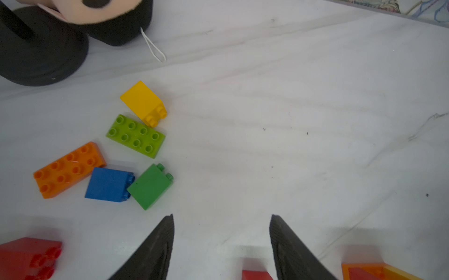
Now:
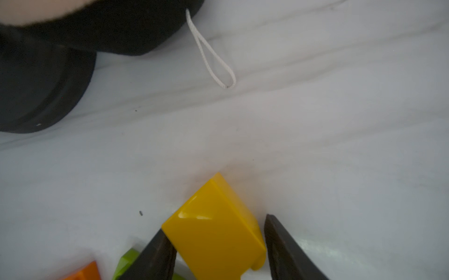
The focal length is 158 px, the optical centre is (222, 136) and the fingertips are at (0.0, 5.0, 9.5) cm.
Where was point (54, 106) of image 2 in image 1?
[65, 68]
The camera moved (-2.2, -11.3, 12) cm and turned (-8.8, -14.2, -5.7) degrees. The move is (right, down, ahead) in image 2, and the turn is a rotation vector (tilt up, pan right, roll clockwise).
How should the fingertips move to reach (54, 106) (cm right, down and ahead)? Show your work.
In image 1: (65, 68)
Lens distortion: small
Corrected for the turn = (65, 68) rotated by (8.8, 14.2, 5.7) degrees = (127, 41)
Disparity in x = 127 − 54 = 73 px
Pixels from centre = 127 − 222 = -95 px
Depth = (focal length × move right − pixels from centre × move ahead) ÷ disparity = (158 × (-2.2) − (-95) × 12) ÷ 73 = (-347.6 − (-1140)) ÷ 73 = 792.4 ÷ 73 = 10.9 cm
Right of the camera ≈ -11.7 cm
Down from the camera ≈ -1.9 cm
From the fingertips = (right, down, depth) − fingertips = (-11.7, -1.9, 10.9) − (0.0, 5.0, 9.5) = (-11.7, -6.9, 1.4) cm
If I closed now, would that point be between the fingertips? no
